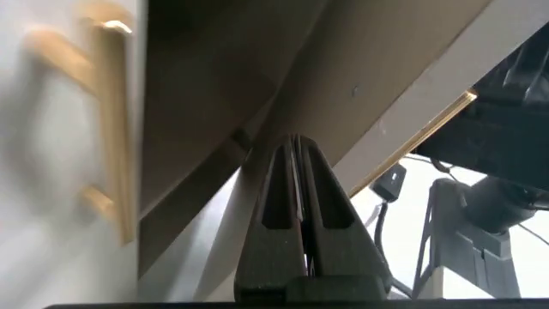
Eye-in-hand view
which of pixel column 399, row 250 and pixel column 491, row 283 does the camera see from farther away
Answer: pixel column 399, row 250
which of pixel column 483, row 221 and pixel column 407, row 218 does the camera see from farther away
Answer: pixel column 407, row 218
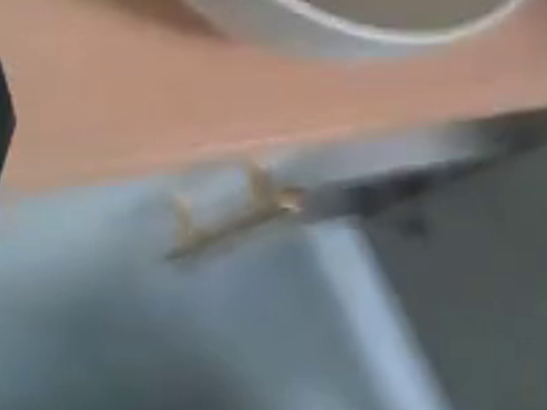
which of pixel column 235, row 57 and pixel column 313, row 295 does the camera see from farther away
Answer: pixel column 313, row 295
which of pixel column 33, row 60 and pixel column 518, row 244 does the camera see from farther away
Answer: pixel column 518, row 244
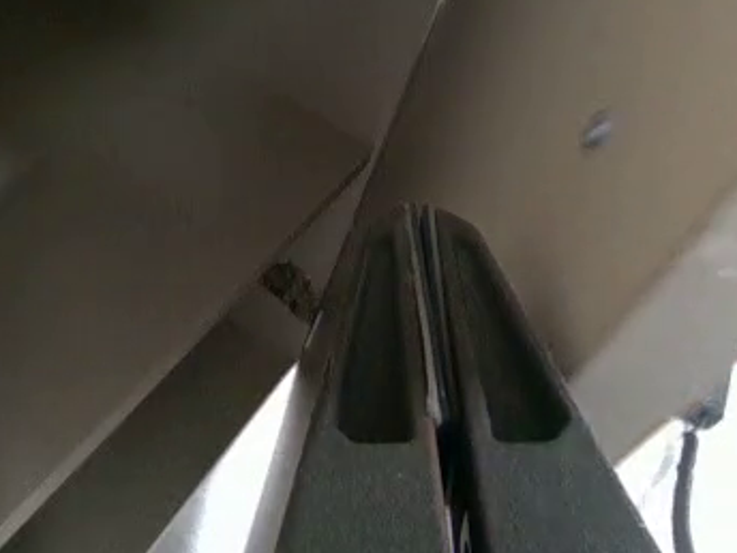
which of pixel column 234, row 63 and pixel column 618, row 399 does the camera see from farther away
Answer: pixel column 234, row 63
